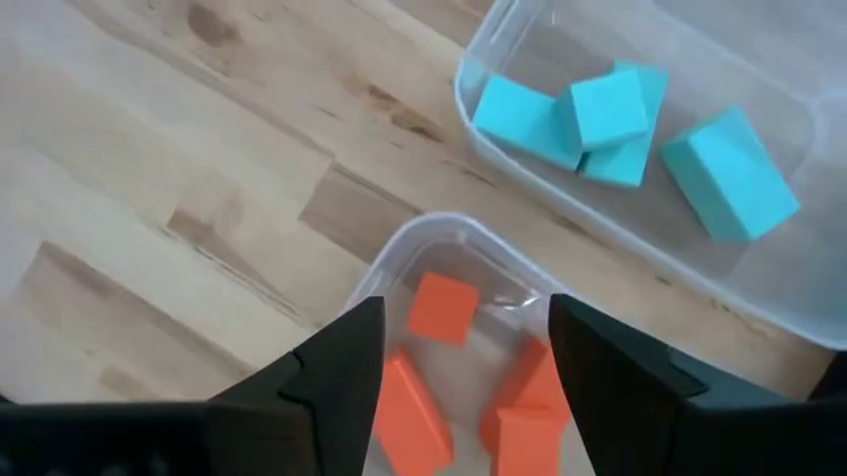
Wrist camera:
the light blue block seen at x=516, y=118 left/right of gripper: right
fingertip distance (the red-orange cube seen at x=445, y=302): 103 millimetres
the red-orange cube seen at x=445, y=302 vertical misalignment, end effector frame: down: 48 millimetres
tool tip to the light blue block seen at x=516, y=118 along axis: 136 millimetres
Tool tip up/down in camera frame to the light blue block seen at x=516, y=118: up
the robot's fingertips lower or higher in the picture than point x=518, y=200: lower
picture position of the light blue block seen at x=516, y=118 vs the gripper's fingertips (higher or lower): higher
